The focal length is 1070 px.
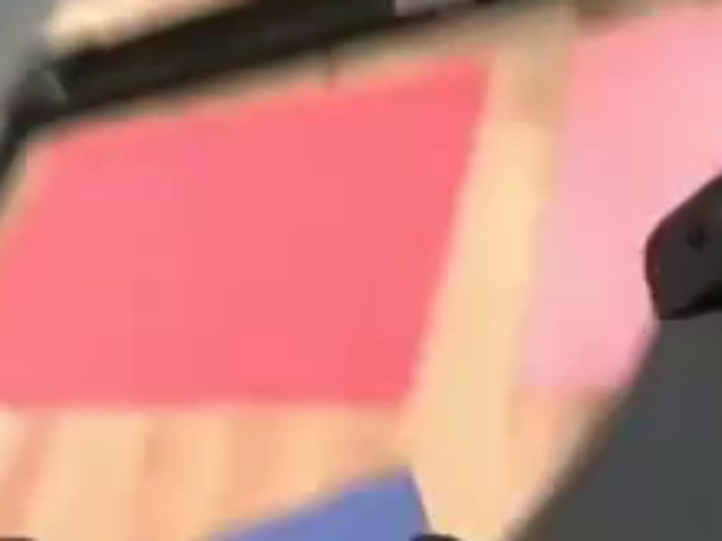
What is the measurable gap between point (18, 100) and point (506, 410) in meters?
0.542

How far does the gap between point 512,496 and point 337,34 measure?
0.381 meters

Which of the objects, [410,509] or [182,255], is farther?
[182,255]

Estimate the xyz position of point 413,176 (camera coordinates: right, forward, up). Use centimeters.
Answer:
(2.5, 59.2, 4.8)

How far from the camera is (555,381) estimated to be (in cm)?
46.3

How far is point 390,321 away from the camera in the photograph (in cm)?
52.1

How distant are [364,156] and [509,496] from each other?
250mm

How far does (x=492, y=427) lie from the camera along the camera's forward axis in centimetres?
45.6

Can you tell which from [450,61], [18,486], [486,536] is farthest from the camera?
[450,61]

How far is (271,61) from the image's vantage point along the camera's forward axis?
0.725 m

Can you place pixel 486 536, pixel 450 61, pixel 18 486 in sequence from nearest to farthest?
pixel 486 536 → pixel 18 486 → pixel 450 61

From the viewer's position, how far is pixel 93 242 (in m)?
0.662

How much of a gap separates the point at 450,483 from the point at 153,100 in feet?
1.375

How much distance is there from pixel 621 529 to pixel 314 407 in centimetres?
15.2

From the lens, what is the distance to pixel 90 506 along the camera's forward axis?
1.645 feet

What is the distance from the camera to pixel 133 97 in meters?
0.764

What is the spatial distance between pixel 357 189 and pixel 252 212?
63mm

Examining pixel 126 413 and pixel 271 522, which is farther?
pixel 126 413

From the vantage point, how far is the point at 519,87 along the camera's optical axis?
2.012 feet

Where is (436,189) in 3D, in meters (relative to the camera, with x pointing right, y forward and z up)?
(0.036, 0.578, 0.040)

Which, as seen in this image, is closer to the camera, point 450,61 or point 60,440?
point 60,440

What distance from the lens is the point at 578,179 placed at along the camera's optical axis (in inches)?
21.38

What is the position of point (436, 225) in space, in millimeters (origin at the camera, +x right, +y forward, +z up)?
(35, 557, 21)
